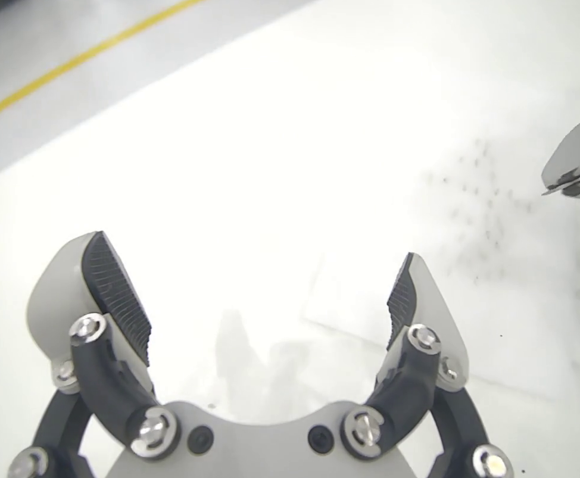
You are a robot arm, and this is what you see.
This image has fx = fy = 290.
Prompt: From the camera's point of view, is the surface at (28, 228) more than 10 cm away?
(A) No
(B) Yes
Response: B

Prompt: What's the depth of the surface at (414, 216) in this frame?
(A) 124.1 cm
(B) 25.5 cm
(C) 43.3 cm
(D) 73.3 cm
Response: B

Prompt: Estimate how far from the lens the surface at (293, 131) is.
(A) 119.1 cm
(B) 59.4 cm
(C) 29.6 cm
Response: C

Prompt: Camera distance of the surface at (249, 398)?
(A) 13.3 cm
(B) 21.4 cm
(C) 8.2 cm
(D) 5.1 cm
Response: B

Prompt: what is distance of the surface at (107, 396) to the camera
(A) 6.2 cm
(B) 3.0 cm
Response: A

